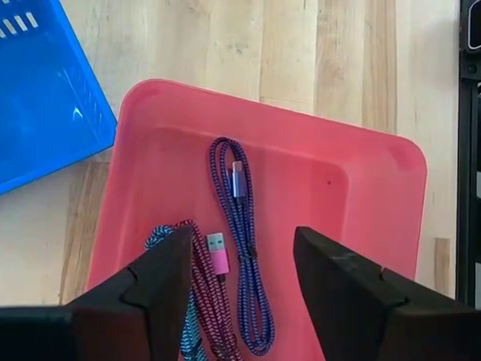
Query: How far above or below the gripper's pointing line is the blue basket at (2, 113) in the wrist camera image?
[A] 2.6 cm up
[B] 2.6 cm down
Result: [A] 2.6 cm up
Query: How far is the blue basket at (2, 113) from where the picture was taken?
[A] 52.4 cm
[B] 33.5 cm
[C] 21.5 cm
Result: [C] 21.5 cm
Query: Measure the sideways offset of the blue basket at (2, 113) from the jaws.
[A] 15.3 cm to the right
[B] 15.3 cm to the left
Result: [B] 15.3 cm to the left
